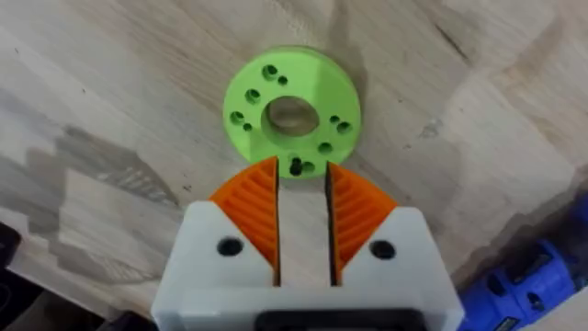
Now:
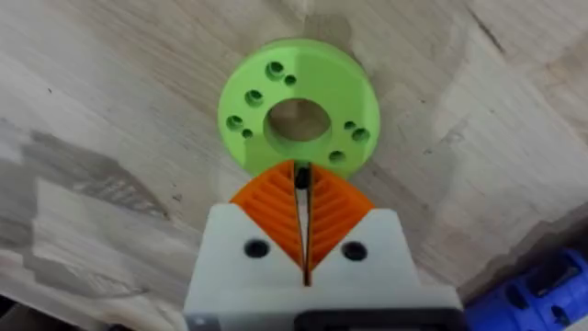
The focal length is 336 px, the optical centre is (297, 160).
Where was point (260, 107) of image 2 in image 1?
[258, 104]
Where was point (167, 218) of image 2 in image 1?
[178, 207]
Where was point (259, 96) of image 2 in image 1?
[257, 94]
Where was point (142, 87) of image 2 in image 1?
[160, 88]
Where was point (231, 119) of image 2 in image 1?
[234, 115]
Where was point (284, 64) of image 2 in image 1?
[277, 67]
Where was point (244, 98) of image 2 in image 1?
[245, 97]
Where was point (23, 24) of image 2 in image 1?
[66, 35]
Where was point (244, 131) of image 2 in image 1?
[245, 125]
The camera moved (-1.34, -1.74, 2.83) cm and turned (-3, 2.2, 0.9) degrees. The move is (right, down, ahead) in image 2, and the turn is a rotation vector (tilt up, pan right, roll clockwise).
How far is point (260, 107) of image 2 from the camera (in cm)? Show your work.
In image 1: (258, 104)
Lens distortion: small
Without the rotation = (258, 104) rotated by (3, -2.2, -0.9) degrees = (243, 86)
Disparity in y = 86 - 107 = -21 px
Pixels from centre = 86 - 160 = -74 px
Depth = (focal length × move down - pixels from centre × move ahead) / disparity = (336 × (-1.74) - (-74) × 2.83) / (-21) = (-584.64 - (-209.42)) / (-21) = -375.22 / (-21) = 17.9 cm
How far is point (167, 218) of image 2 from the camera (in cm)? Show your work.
In image 1: (178, 207)
Lens distortion: small
Without the rotation = (178, 207) rotated by (3, -2.2, -0.9) degrees = (165, 192)
Disparity in y = 192 - 218 = -26 px
Pixels from centre = 192 - 160 = 32 px
Depth = (focal length × move down - pixels from centre × move ahead) / disparity = (336 × (-1.74) - 32 × 2.83) / (-26) = (-584.64 - 90.56) / (-26) = -675.2 / (-26) = 26.0 cm
